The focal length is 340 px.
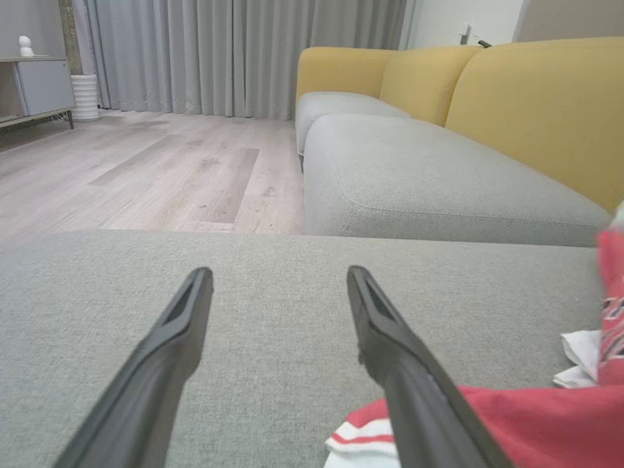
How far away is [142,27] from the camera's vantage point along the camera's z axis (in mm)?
3013

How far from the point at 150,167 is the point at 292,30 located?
85.83 inches

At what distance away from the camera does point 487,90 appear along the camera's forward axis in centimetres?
127.0

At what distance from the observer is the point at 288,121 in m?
3.341

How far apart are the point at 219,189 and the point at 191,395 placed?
141.9 centimetres

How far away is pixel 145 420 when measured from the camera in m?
0.057

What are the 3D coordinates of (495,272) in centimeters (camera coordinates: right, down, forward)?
(17.8, 3.8, 34.4)

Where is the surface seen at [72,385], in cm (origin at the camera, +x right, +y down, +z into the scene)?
(-14.0, 8.9, 17.9)

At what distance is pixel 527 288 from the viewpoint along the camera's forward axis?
0.318 metres

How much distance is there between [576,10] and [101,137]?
2.598 meters

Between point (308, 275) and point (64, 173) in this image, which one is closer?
point (308, 275)

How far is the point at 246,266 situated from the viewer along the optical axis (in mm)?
313

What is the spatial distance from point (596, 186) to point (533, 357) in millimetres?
749

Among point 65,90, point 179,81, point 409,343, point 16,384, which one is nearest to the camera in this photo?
point 409,343

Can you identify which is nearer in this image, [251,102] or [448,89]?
[448,89]

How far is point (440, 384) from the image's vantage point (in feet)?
0.229

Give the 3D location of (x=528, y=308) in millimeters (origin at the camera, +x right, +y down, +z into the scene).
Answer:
(176, 61, 288)

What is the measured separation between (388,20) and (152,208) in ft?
9.732

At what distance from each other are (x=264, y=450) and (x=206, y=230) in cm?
106.5

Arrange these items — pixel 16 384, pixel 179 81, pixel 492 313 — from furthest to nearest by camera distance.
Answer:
pixel 179 81 > pixel 492 313 > pixel 16 384

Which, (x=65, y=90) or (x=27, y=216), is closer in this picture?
(x=27, y=216)

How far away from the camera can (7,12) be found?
203.4 cm

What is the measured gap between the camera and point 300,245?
1.188 ft
